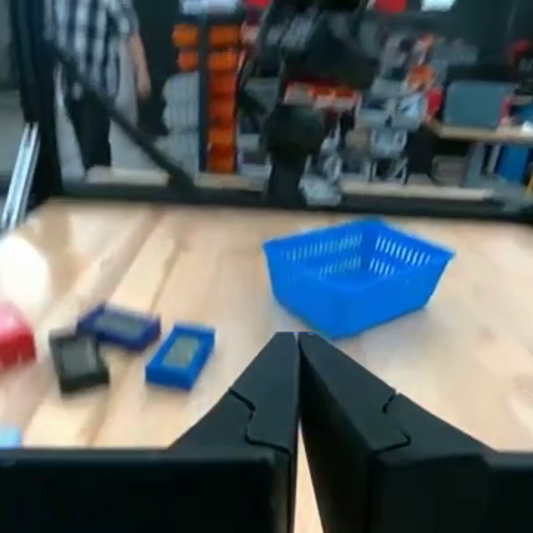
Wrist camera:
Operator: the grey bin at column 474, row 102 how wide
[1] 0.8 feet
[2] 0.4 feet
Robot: 1
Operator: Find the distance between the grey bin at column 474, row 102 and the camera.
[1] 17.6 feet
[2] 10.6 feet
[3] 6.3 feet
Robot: 3
